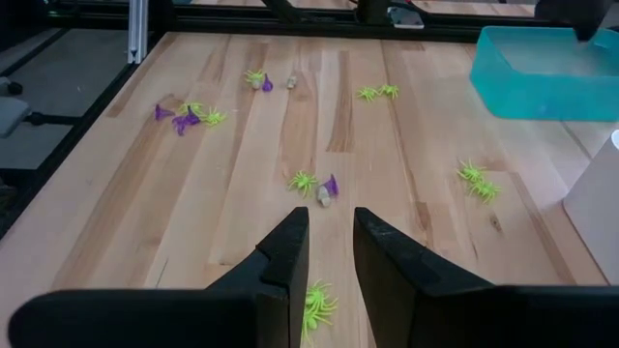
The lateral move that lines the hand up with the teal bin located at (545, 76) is 25.5 cm right.
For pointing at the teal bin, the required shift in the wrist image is up.
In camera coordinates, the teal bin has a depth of 34.9 cm.
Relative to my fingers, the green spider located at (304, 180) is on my left.
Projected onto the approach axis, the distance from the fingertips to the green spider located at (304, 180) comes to 20.4 cm.
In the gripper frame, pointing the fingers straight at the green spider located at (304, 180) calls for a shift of 1.5 cm left and 6.6 cm down.
